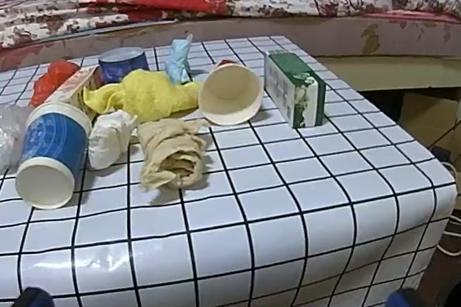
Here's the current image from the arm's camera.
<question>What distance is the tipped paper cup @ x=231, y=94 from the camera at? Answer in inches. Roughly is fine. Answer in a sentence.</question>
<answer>The distance from the camera to the tipped paper cup @ x=231, y=94 is 17 in.</answer>
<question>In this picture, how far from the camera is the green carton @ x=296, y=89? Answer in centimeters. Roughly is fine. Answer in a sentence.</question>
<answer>The green carton @ x=296, y=89 has a depth from the camera of 41 cm.</answer>
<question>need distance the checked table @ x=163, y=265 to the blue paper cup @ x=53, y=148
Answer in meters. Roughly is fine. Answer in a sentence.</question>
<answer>A string stretched from the checked table @ x=163, y=265 to the blue paper cup @ x=53, y=148 would measure 0.14 m.</answer>
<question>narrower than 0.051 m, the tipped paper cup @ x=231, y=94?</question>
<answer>No</answer>
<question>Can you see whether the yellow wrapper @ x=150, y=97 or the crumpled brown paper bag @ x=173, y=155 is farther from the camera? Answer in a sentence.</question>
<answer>Between the crumpled brown paper bag @ x=173, y=155 and the yellow wrapper @ x=150, y=97, the one that lies farther from the camera is the yellow wrapper.</answer>
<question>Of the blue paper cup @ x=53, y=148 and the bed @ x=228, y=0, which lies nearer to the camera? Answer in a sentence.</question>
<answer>Comparing the blue paper cup @ x=53, y=148 and the bed @ x=228, y=0, the smaller distance from the camera belongs to the blue paper cup.</answer>
